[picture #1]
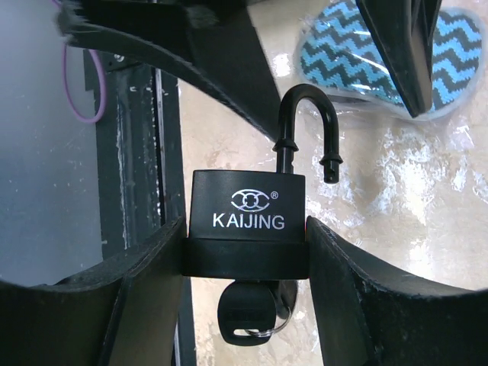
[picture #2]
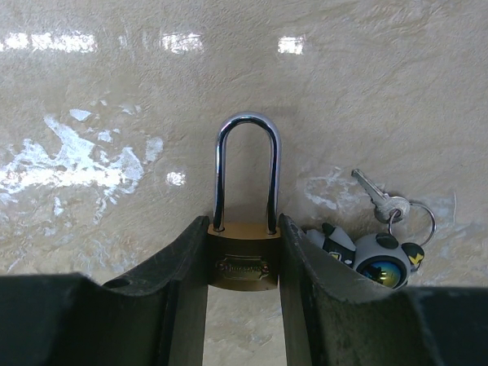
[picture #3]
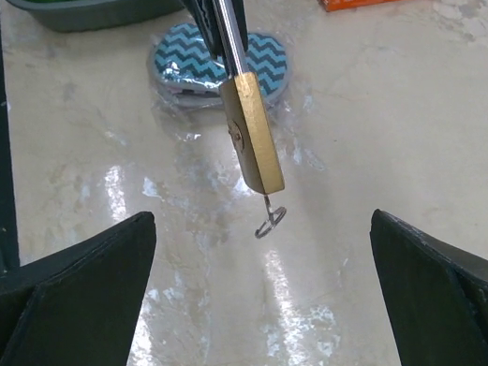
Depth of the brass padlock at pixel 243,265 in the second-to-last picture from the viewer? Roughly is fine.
roughly 5in
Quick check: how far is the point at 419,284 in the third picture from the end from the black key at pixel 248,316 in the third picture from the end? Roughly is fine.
roughly 3in
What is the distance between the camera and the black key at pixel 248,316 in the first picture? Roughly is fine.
roughly 5in
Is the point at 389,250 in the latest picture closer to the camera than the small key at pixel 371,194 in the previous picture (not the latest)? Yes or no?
yes
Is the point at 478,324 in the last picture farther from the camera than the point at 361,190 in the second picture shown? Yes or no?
no
